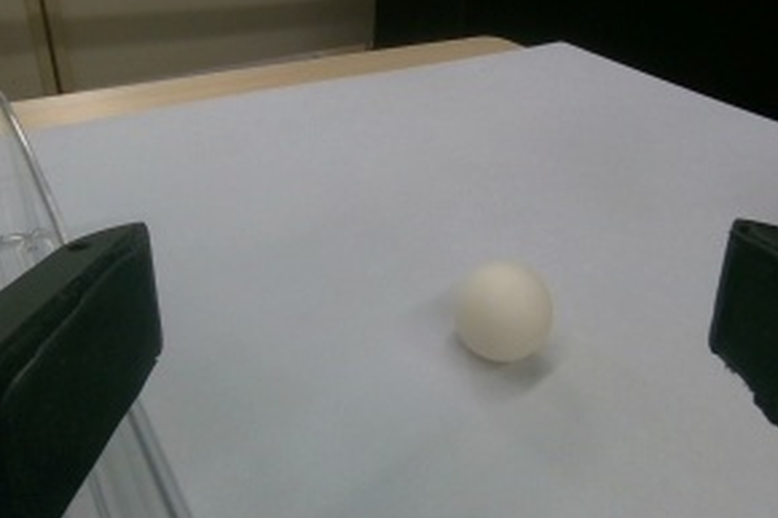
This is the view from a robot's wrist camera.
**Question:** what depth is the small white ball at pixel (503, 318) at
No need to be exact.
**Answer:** Approx. 0.22 m

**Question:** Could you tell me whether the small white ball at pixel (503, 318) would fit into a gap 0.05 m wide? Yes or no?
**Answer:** Yes

